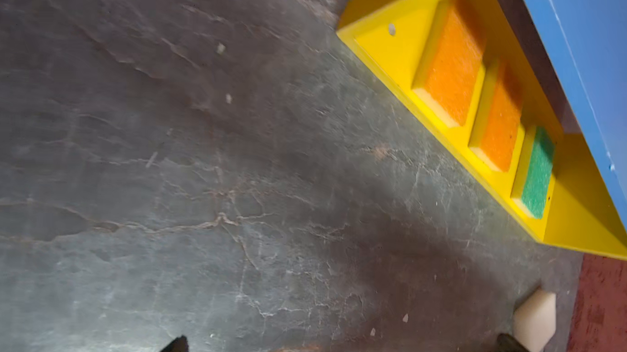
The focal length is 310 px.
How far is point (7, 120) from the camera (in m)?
0.139
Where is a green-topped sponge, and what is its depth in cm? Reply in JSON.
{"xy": [537, 151], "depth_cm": 44.6}
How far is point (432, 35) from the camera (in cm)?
30.3
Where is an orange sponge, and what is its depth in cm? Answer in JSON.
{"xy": [449, 69], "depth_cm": 29.9}
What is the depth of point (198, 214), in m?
0.192
